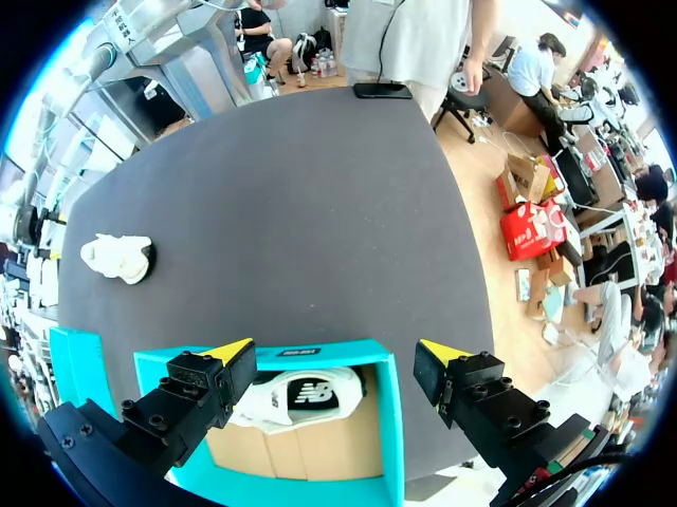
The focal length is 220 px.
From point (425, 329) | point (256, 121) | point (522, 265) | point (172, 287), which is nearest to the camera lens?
point (425, 329)

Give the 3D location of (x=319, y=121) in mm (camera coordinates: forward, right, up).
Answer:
(466, -40, 329)

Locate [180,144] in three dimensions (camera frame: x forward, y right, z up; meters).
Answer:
(0.484, -0.469, 0.343)

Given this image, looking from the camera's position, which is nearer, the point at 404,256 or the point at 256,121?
the point at 404,256

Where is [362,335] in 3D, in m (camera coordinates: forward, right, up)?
(0.348, 0.041, -0.125)

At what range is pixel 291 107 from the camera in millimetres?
487

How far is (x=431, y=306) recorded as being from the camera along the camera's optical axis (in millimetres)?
355

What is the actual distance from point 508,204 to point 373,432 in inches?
59.57

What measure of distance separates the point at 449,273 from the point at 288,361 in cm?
30.8

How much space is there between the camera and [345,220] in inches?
15.70

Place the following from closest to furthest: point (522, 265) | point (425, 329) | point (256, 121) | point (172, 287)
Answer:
1. point (425, 329)
2. point (172, 287)
3. point (256, 121)
4. point (522, 265)

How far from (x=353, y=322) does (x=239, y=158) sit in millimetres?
431

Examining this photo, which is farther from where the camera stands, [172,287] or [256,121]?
[256,121]

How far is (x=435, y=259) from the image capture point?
1.233 ft

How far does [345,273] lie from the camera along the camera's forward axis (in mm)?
375

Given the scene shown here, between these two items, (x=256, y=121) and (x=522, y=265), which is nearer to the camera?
(x=256, y=121)

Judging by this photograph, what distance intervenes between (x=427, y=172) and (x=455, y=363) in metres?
0.441

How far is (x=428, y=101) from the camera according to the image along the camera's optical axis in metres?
0.576

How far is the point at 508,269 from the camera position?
3.677 feet

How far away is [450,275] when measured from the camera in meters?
0.368

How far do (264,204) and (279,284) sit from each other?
0.531ft

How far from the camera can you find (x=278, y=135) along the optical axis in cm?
46.0

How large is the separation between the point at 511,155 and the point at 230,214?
1.595m
